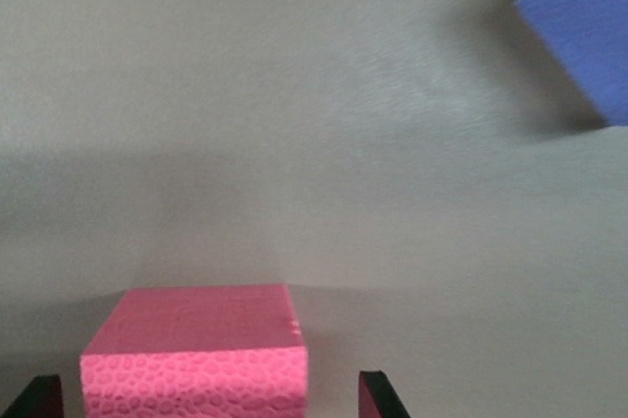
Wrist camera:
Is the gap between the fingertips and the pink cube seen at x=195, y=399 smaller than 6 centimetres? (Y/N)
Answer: Y
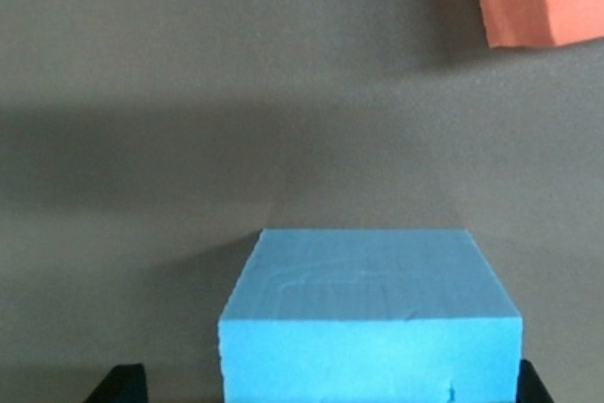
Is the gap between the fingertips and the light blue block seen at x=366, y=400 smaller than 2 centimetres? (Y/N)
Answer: N
